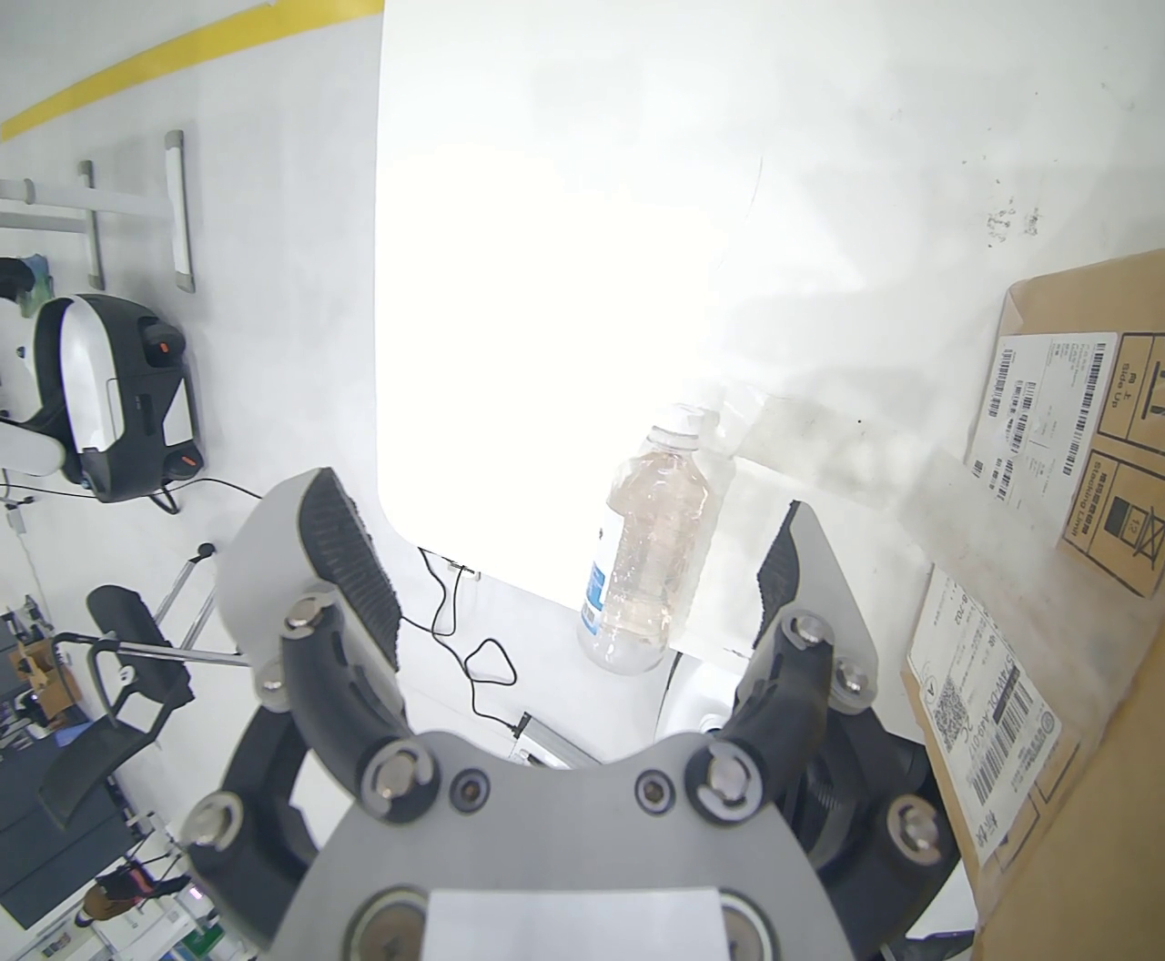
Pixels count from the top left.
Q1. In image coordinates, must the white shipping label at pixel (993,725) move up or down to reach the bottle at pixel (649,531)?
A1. up

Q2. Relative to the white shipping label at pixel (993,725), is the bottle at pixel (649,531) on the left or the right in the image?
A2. left

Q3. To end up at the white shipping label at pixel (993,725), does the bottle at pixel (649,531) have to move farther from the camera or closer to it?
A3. closer

